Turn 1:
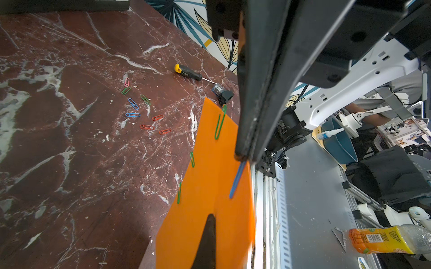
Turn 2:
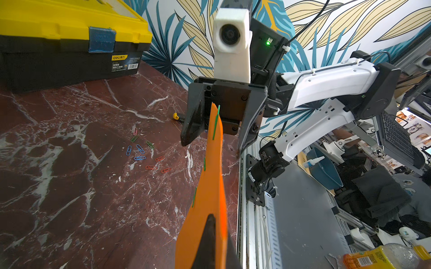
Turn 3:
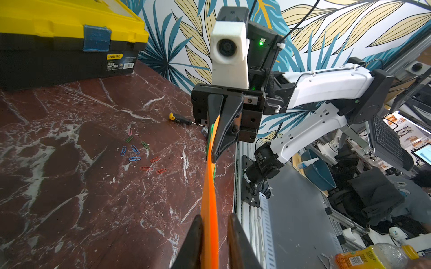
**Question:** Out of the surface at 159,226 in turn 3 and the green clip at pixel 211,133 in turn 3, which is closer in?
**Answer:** Comparing the surface at 159,226 in turn 3 and the green clip at pixel 211,133 in turn 3, the smaller distance from the camera belongs to the green clip at pixel 211,133 in turn 3.

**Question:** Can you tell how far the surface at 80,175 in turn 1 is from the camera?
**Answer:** Along the camera's viewing axis, the surface at 80,175 in turn 1 is 0.222 m out.

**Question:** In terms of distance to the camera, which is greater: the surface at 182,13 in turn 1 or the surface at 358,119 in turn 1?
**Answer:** Between the surface at 358,119 in turn 1 and the surface at 182,13 in turn 1, the one that lies farther from the camera is the surface at 358,119 in turn 1.

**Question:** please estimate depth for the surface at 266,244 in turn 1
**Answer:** The distance from the camera to the surface at 266,244 in turn 1 is 0.332 m.

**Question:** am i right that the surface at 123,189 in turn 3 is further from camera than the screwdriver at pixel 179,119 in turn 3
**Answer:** no

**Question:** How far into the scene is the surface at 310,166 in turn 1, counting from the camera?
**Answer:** The z-distance from the camera to the surface at 310,166 in turn 1 is 0.602 m.

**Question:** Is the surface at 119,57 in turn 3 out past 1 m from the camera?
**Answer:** no

